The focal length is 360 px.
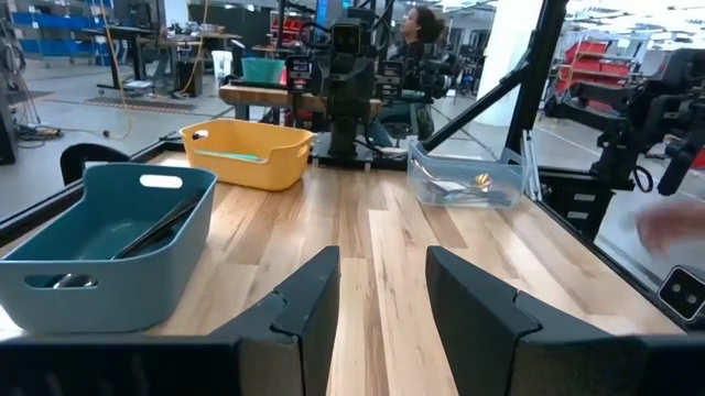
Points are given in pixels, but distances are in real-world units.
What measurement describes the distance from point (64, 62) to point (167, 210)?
20.001 ft

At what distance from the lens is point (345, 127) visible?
725 millimetres

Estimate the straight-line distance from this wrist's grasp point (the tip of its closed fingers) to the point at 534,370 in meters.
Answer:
0.058

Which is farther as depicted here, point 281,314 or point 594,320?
point 594,320

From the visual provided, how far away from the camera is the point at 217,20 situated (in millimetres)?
4547

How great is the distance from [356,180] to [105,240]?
0.410 metres

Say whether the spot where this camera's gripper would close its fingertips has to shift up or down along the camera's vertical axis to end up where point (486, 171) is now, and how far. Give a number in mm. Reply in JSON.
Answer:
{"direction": "up", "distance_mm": 69}

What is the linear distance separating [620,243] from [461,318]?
3160 millimetres

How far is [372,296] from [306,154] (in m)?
0.338

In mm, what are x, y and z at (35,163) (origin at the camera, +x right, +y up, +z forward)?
(-2451, 289, 2714)

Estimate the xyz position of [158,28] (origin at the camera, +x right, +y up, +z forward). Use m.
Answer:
(-2.495, 2.197, 4.485)

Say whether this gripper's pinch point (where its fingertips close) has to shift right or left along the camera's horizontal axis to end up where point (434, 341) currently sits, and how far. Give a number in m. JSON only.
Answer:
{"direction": "right", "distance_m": 0.062}

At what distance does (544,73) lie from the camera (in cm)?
68.4

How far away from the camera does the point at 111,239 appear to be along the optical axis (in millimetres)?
407

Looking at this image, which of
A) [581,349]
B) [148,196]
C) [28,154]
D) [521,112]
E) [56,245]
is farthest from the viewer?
[28,154]

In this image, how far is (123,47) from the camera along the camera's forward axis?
479.9 centimetres

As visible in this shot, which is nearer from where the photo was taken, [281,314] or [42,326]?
[281,314]

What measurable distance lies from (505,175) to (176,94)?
5.253 meters

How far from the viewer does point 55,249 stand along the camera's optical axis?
33.8cm

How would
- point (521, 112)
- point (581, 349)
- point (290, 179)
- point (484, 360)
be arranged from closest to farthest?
point (581, 349) < point (484, 360) < point (290, 179) < point (521, 112)

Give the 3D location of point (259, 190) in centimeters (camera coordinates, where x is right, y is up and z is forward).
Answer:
(-15.8, 1.7, 59.3)

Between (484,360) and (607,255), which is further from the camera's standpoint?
(607,255)

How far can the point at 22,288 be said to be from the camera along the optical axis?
0.261 metres

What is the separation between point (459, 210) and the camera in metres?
0.601

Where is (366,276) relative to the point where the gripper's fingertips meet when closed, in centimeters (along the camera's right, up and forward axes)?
(0.3, -6.6, 29.3)

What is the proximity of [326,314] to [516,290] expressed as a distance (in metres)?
0.041

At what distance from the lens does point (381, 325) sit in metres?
0.335
